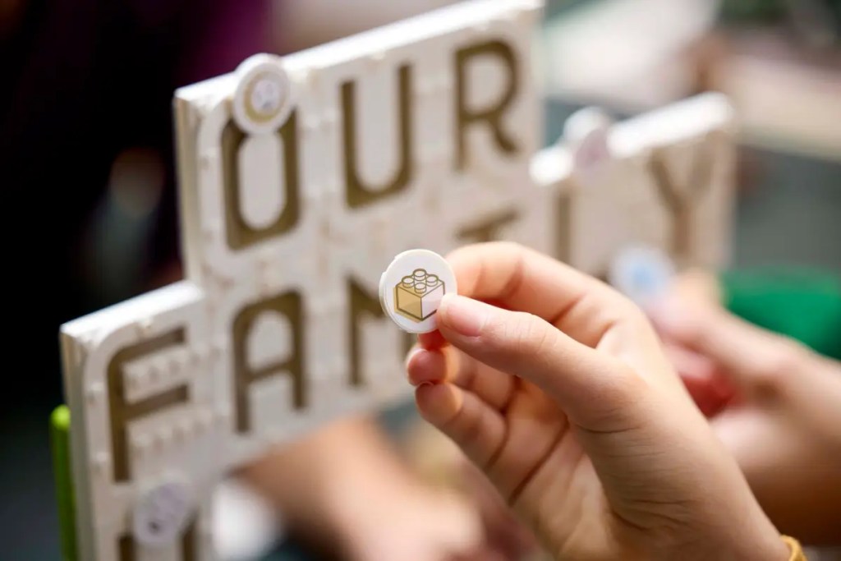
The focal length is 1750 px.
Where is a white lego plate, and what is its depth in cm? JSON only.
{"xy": [415, 289], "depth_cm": 33.8}
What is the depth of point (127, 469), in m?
0.373
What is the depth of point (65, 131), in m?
0.489
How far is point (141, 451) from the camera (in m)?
0.374
